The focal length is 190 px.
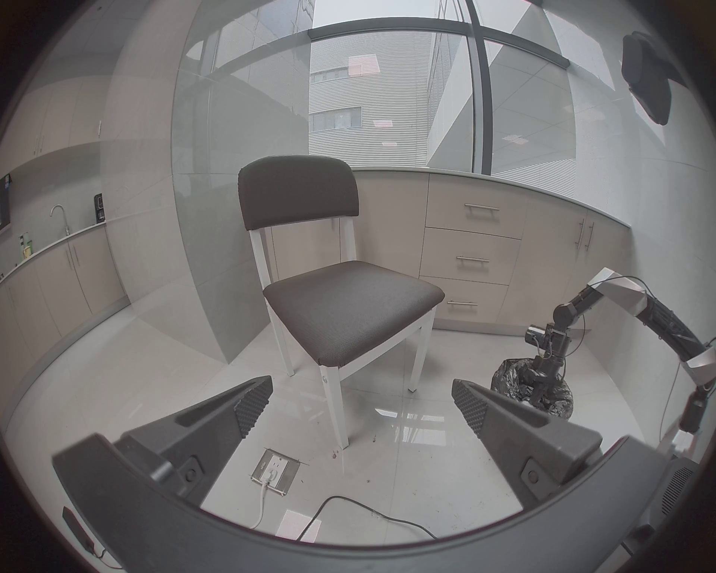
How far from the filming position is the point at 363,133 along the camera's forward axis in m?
1.139

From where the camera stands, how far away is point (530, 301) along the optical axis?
773mm

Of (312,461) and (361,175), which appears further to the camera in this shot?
(361,175)

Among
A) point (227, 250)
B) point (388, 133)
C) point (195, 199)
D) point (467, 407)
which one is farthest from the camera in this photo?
point (388, 133)

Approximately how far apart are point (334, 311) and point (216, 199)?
0.679 meters

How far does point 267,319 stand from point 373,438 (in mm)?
837

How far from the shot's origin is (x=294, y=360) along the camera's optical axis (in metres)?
0.820

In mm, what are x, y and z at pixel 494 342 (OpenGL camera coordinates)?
(757, -314, -903)

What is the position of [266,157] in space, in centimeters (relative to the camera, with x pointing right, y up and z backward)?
(-24.8, 34.5, -43.3)

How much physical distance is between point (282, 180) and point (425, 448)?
2.967 feet

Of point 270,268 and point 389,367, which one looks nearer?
point 389,367

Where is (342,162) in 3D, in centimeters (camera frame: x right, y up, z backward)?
(-5.1, 42.3, -59.1)

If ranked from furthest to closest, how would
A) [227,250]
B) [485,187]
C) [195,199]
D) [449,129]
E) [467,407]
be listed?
[449,129] > [227,250] > [485,187] > [195,199] > [467,407]

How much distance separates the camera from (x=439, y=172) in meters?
0.659

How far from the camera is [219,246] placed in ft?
2.213

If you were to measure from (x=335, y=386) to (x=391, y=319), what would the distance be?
167 millimetres

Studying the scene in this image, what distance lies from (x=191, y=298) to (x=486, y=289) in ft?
4.247

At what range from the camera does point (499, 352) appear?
0.830 metres

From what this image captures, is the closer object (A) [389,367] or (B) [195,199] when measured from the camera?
(B) [195,199]

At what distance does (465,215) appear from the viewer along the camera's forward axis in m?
0.707

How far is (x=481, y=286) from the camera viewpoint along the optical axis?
32.15 inches

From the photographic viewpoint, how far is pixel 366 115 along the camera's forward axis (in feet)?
3.525

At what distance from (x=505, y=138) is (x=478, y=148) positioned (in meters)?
0.201
